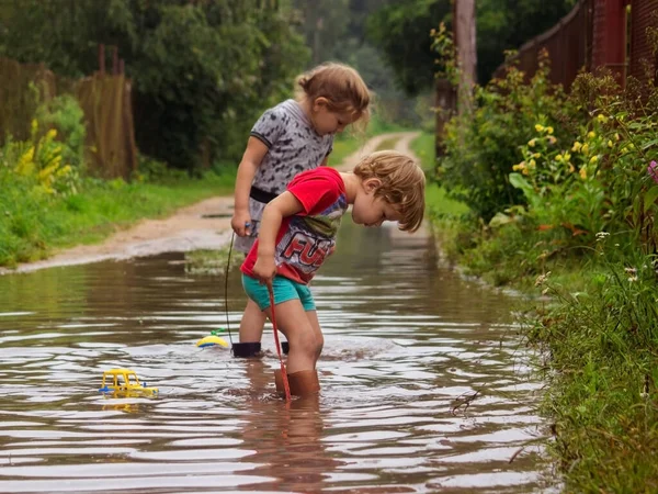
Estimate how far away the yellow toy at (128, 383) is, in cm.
622.7
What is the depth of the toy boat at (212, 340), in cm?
779.7
